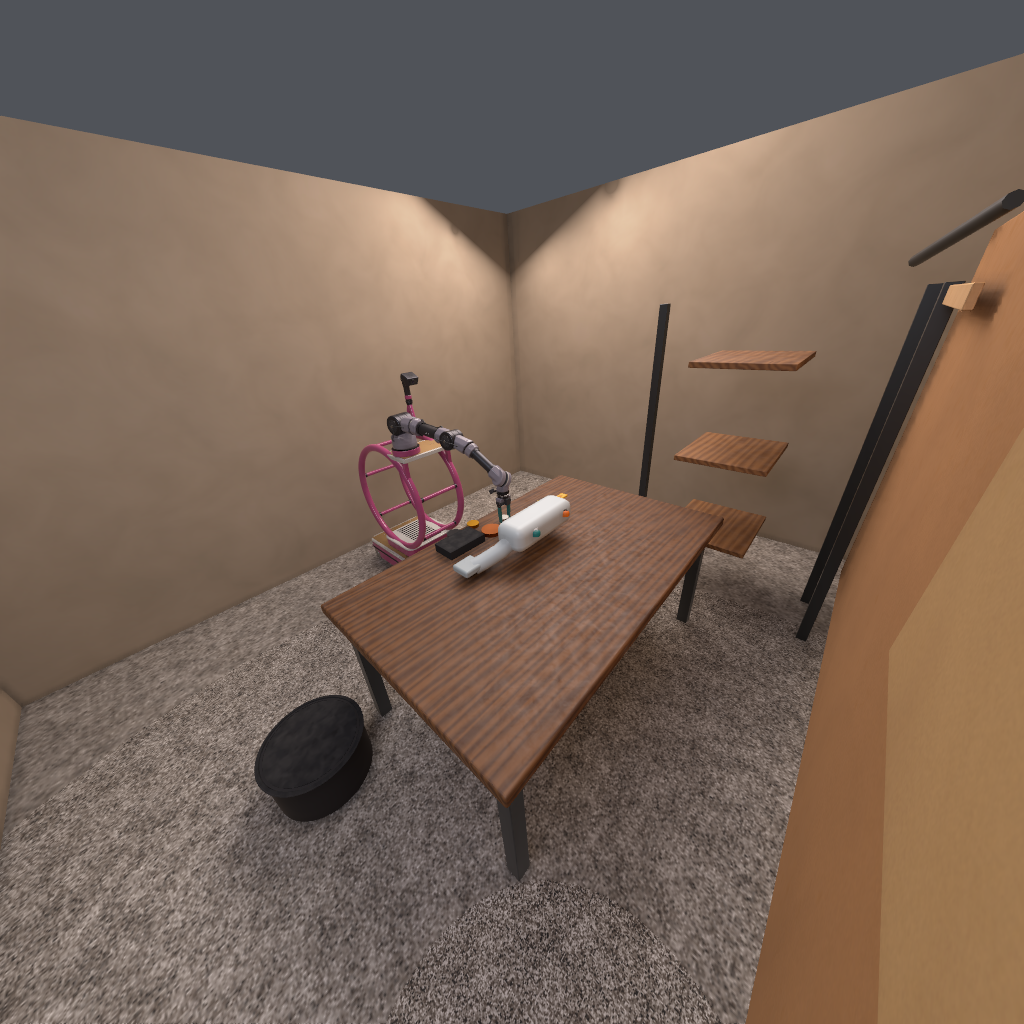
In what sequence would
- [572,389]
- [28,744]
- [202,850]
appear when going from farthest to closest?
[572,389], [28,744], [202,850]

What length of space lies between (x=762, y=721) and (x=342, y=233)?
3814 mm

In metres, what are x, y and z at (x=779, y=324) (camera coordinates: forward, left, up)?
(2.445, -1.793, 1.257)

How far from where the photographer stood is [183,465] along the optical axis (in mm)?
2240

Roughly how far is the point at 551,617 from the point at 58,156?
2.97 m

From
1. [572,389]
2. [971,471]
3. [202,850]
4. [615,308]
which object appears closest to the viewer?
[971,471]

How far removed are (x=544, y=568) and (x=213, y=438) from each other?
225.8cm

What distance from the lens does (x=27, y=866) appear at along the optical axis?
1394 mm

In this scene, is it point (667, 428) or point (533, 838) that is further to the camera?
point (667, 428)

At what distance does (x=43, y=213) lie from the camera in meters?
1.65

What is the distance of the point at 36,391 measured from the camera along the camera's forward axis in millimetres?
1766

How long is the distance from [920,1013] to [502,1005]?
1.39 metres

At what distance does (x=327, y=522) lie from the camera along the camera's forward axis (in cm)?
300.3

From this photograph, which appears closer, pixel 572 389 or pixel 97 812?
pixel 97 812

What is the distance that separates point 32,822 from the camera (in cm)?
152.4

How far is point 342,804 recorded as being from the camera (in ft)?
4.91

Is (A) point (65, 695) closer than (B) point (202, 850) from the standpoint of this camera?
No

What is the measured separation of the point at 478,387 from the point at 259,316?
1934 mm

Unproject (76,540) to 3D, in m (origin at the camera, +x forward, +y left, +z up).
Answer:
(1.998, 2.385, -0.156)

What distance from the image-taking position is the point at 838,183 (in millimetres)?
2047

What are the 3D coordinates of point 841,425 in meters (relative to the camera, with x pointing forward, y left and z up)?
(2.430, -2.195, 0.576)

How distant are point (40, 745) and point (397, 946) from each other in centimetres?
210.5

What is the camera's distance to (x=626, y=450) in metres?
3.56
